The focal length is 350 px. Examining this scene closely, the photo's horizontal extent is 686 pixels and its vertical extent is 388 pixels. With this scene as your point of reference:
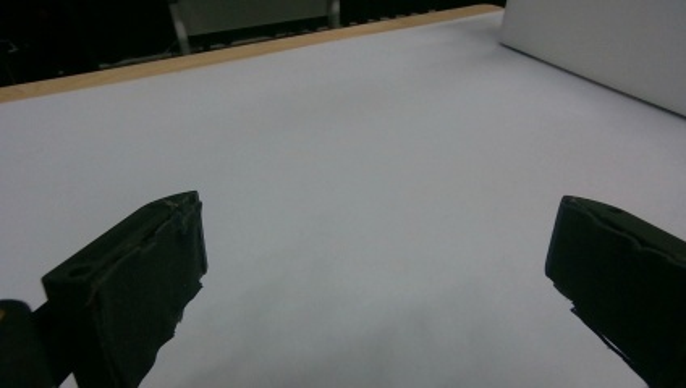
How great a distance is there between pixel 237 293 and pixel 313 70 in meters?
0.279

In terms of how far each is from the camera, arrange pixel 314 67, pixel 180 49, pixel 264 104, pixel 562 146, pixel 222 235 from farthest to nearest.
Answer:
pixel 180 49
pixel 314 67
pixel 264 104
pixel 562 146
pixel 222 235

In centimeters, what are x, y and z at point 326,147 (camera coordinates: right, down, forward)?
(-1.3, -3.7, 27.5)

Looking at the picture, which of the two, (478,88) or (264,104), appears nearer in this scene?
(264,104)

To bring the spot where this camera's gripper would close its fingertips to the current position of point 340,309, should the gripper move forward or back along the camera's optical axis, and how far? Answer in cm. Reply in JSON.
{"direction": "forward", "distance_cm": 6.0}

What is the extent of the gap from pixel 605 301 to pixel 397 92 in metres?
0.301

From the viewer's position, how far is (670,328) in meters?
0.063

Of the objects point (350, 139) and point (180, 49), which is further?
point (180, 49)

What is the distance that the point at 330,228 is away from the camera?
213 millimetres

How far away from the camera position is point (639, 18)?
1.042ft

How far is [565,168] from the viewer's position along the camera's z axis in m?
0.262

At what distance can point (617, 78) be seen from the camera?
13.80 inches

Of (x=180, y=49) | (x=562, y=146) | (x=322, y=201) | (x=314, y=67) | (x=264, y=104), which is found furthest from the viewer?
(x=180, y=49)

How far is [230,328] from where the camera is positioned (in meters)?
0.165

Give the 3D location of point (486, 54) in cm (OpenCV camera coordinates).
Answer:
(17.5, -17.2, 42.8)

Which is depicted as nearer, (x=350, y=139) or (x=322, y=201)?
(x=322, y=201)

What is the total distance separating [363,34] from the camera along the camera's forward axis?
1.639ft

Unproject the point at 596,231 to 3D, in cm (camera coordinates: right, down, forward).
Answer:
(5.4, 0.8, 7.5)

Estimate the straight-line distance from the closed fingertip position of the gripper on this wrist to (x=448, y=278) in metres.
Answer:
0.096

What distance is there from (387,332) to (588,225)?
0.111m

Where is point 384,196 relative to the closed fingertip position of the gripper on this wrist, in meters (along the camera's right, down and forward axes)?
(0.018, -0.006, 0.122)

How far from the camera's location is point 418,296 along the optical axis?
18.0 centimetres

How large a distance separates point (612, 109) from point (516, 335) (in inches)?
11.20

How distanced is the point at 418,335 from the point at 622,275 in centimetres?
11.0

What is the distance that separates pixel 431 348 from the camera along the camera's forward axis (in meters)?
0.160

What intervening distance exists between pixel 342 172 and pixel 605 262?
0.192 meters

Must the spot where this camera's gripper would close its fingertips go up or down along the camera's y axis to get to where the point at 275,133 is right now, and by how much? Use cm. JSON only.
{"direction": "up", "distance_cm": 5.8}
